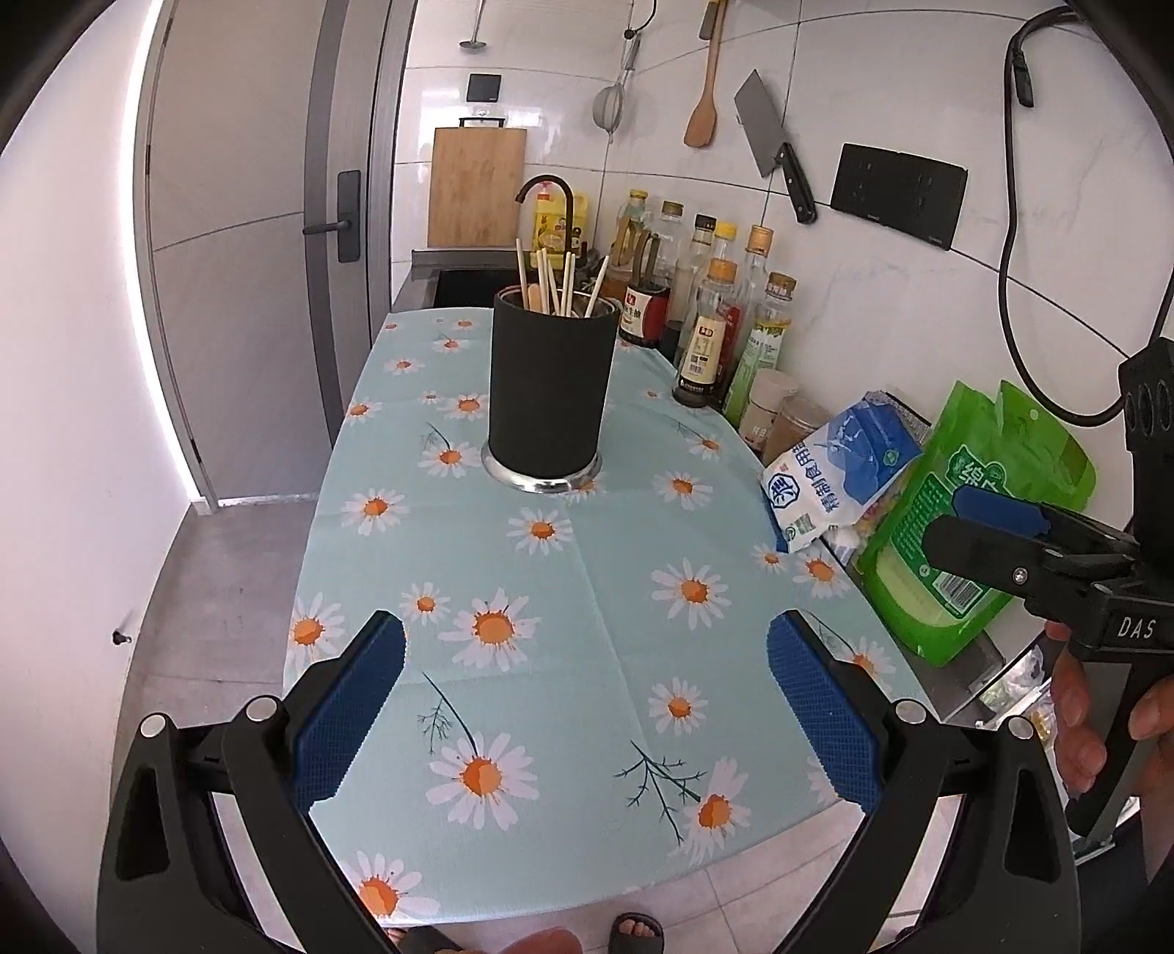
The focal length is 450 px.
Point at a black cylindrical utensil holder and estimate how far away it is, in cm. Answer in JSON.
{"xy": [548, 362], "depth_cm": 34.8}
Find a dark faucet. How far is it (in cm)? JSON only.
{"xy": [536, 180], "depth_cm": 91.4}
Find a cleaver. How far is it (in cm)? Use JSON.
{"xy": [760, 117], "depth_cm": 45.0}
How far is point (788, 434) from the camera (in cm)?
45.2
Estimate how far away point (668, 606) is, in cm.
33.2
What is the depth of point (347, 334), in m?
1.223
